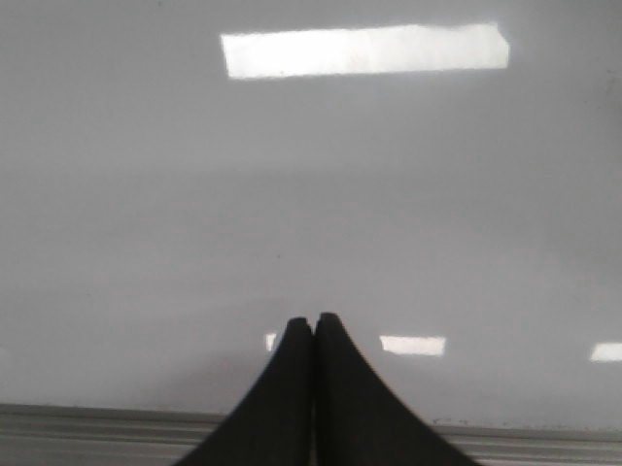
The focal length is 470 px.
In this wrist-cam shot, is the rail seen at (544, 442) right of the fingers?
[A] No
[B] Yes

[B] Yes

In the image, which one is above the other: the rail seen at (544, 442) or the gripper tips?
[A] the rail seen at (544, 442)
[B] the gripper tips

[B] the gripper tips

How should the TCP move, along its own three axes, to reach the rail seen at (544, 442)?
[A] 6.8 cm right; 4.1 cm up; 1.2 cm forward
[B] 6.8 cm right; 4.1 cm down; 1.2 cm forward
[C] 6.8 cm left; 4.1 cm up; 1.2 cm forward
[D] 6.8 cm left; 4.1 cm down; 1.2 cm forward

[B] 6.8 cm right; 4.1 cm down; 1.2 cm forward

